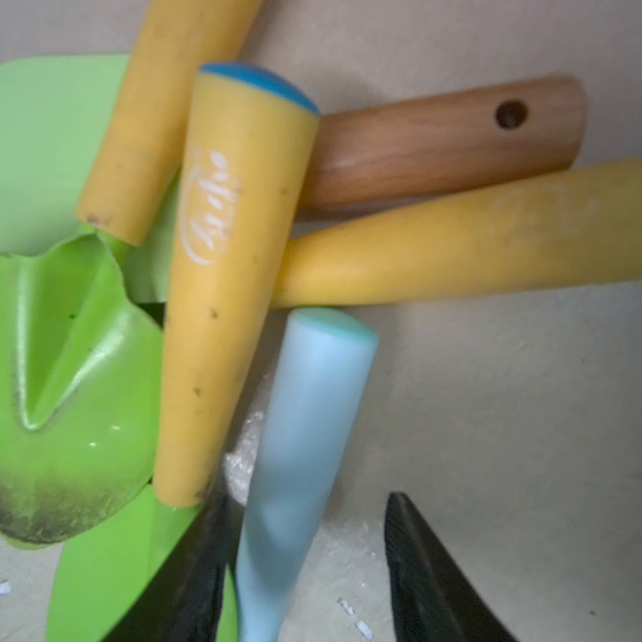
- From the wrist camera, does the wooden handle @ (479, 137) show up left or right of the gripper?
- Right.
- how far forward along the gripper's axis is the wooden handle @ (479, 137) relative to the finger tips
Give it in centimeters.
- 2.7 centimeters.
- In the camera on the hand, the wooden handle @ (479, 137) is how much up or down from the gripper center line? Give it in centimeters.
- 8.6 centimeters up.
